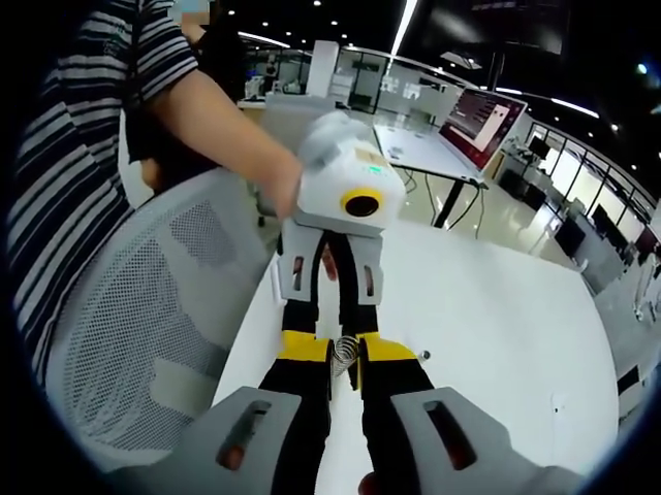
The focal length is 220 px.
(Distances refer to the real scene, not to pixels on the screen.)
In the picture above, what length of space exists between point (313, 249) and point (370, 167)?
72mm

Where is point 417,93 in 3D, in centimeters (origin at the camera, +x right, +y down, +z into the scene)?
(188.2, -364.7, 409.4)

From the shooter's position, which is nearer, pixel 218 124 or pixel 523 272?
pixel 218 124

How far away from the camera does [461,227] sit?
2.071 metres

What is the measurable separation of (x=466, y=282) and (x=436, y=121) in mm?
5463

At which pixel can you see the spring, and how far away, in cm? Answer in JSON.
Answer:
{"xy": [346, 354], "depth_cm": 11.8}

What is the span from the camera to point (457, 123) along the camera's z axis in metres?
0.551

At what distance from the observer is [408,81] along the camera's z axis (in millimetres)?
3987

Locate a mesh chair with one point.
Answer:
(156,330)

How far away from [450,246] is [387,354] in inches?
18.22

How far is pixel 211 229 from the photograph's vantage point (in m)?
0.250

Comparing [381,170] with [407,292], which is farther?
[407,292]

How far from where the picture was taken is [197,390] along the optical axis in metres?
0.197

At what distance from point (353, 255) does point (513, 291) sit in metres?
0.473

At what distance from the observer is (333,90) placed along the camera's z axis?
4.469m

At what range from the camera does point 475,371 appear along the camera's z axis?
0.247m

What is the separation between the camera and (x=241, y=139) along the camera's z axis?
0.184 m

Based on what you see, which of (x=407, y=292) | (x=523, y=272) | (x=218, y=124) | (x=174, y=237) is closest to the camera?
(x=218, y=124)

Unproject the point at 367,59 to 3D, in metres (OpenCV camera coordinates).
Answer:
(0.665, -4.474, 3.826)
